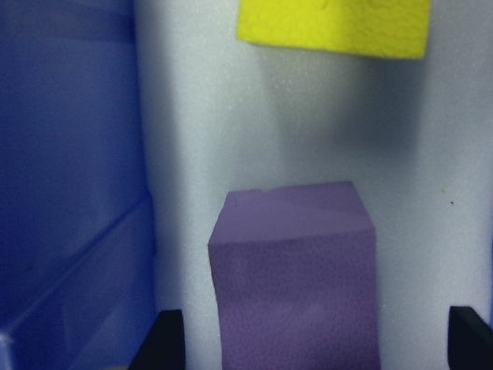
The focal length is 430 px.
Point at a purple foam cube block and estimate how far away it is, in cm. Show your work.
Pixel: (296, 292)
Endpoints: (214, 291), (376, 277)
Apparent size = sqrt((376 - 214)**2 + (291 - 277)**2) = 163 px
True size ~ 5.7 cm
Distance from the camera = focal length * true size / apparent size = 430 * 5.7 / 163 = 15.0 cm
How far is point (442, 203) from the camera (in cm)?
20.3
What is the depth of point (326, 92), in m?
0.194
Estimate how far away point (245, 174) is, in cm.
20.2
